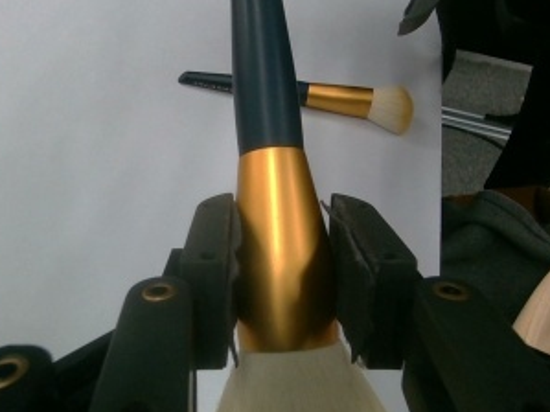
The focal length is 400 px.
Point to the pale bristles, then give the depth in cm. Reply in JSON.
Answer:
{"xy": [297, 387], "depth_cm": 7.1}

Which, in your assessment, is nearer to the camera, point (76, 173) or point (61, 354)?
point (61, 354)

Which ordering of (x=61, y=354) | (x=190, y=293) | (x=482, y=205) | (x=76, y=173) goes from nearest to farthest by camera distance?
(x=190, y=293)
(x=61, y=354)
(x=76, y=173)
(x=482, y=205)

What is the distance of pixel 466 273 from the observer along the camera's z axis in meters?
0.306

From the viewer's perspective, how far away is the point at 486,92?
4.755ft

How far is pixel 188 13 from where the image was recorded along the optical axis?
345 mm

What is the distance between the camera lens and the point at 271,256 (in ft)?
0.271

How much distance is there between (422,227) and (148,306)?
22.5cm

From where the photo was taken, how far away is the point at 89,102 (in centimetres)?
27.4

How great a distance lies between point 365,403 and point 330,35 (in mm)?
340

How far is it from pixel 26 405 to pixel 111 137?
236 mm

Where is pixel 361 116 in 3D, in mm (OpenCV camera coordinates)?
(63, -66, 298)

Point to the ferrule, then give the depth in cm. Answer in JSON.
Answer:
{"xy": [282, 230], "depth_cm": 8.3}

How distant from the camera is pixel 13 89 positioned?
0.887ft

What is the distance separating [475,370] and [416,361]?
0.052 ft

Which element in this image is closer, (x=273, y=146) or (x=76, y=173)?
(x=273, y=146)

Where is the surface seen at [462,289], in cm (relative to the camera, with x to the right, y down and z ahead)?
(3.1, 1.4, 6.9)

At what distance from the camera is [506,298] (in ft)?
0.969

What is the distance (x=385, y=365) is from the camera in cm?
7.4
